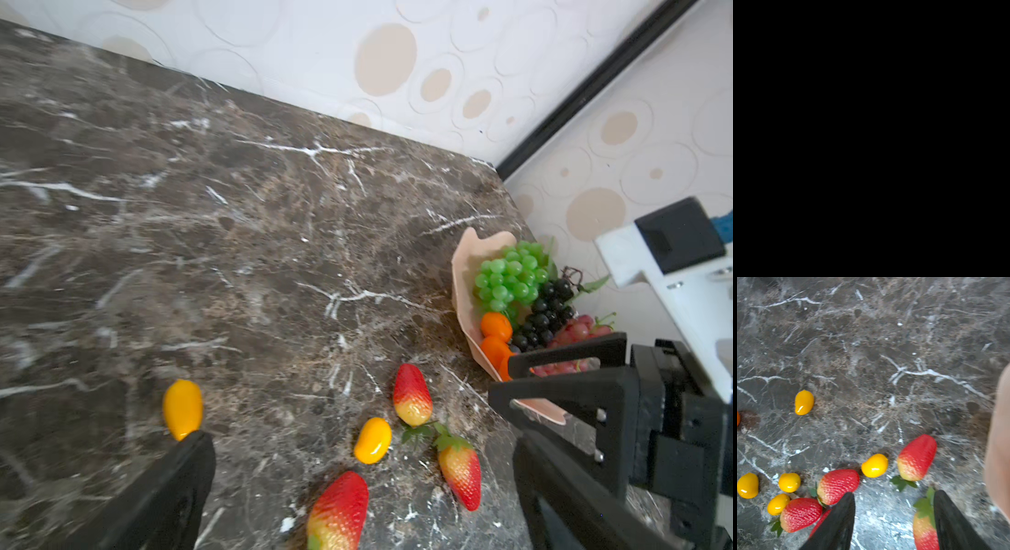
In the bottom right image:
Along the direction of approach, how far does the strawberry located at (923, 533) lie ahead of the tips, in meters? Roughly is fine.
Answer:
approximately 0.03 meters
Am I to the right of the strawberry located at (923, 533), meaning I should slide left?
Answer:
no
